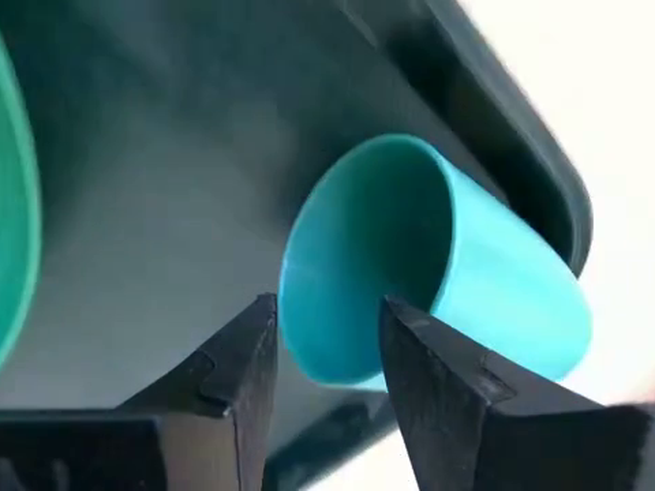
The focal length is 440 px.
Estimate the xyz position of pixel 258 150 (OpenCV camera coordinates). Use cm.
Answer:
(-2.6, -3.5, 16.2)

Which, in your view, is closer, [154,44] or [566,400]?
[566,400]

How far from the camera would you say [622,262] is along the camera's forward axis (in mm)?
230

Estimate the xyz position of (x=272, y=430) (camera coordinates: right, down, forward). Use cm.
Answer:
(-3.2, 10.6, 25.4)

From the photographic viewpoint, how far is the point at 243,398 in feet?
0.200

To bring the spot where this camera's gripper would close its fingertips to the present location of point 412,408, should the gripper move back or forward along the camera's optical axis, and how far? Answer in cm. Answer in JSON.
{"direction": "back", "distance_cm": 2.3}

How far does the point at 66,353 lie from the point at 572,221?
0.229 m

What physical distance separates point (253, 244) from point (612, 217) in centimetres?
16.5

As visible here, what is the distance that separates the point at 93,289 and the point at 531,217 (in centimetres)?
18.9

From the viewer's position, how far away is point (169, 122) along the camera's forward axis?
15.0 centimetres

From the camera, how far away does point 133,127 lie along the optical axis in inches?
5.87

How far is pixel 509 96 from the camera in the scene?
0.156 meters

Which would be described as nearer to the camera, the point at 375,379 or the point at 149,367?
the point at 375,379

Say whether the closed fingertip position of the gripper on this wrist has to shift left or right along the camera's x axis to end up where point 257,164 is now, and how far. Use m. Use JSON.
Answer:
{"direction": "left", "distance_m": 0.029}

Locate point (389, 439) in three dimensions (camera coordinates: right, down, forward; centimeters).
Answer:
(3.9, 12.3, 28.3)

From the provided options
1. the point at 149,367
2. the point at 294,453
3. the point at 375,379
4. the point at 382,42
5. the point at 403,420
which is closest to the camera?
the point at 403,420

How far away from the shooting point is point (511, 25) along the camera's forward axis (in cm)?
15.6

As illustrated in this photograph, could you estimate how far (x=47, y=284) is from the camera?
0.177m

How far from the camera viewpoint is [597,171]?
19.7cm

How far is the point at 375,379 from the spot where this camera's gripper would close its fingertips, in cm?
2.8

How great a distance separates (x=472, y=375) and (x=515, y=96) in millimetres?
121

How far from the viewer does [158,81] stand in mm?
142

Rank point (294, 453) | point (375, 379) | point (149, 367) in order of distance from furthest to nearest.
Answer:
point (294, 453) → point (149, 367) → point (375, 379)

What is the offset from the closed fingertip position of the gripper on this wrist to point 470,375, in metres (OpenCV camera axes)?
(0.019, 0.002, -0.040)

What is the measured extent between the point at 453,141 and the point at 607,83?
6.2 centimetres

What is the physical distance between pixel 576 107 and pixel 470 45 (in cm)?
6.1

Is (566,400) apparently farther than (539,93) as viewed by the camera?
No
